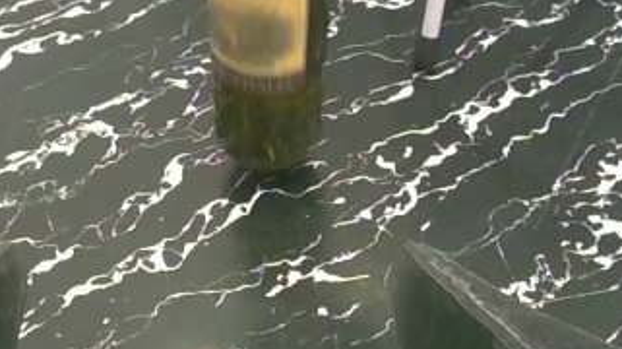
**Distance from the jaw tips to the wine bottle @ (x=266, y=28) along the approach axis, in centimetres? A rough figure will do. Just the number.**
25

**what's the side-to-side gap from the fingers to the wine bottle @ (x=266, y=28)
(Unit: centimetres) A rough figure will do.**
3 to the right

